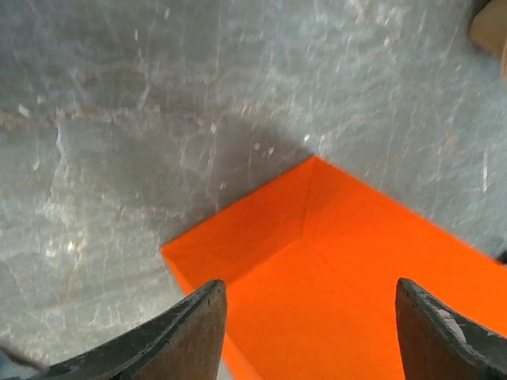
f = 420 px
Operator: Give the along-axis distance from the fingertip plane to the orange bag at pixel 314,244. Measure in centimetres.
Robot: 5.9
